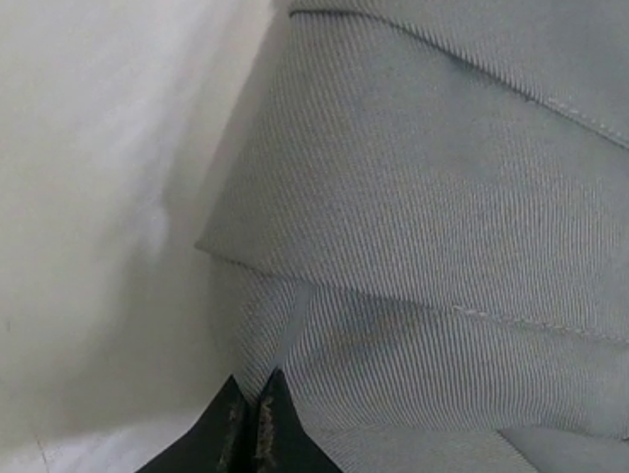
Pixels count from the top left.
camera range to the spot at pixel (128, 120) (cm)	12.3
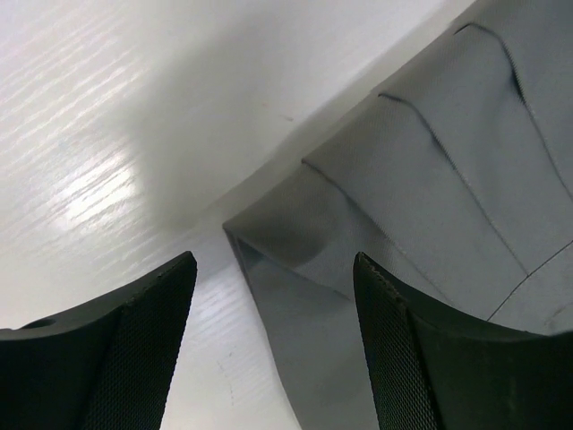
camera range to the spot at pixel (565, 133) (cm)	17.5
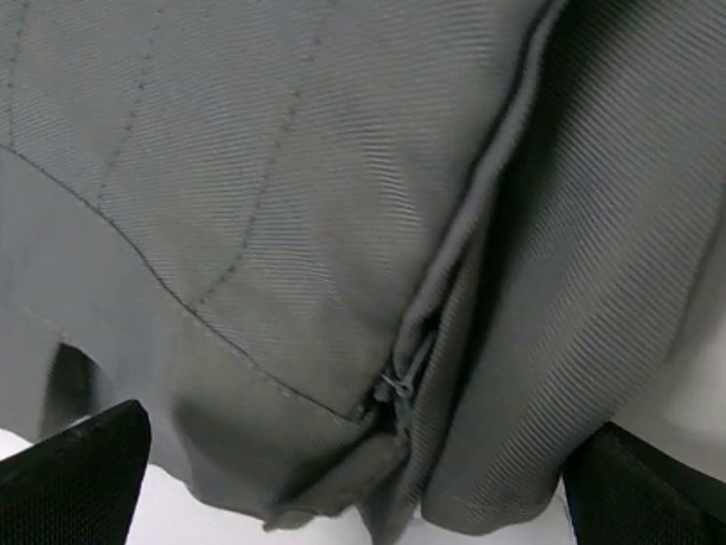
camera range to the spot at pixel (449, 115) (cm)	11.8
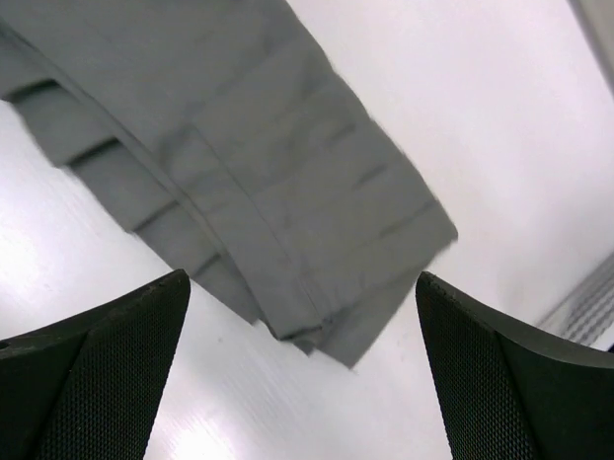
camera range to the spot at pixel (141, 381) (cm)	11.0
